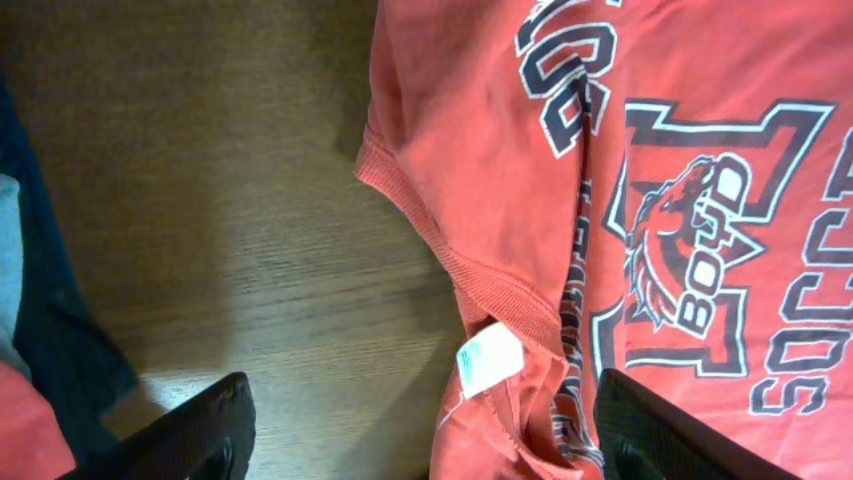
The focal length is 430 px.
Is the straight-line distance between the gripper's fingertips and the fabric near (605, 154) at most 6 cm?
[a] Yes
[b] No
[b] No
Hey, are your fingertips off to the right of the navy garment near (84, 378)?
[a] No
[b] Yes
[b] Yes
